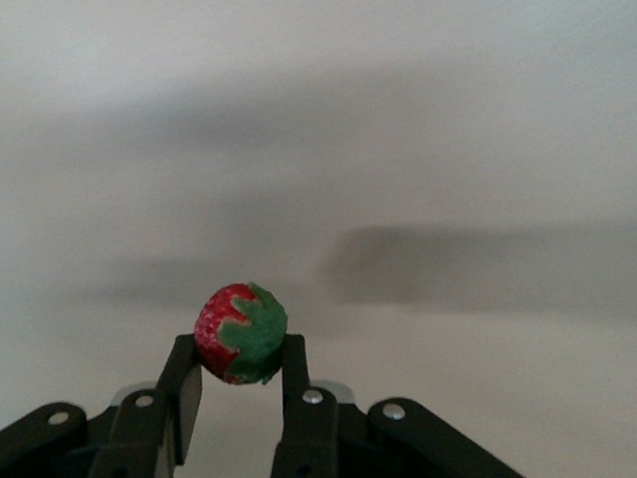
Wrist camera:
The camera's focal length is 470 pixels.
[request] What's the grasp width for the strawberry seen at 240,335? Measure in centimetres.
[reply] 3 cm
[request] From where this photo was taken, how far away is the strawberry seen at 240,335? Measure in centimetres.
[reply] 14 cm
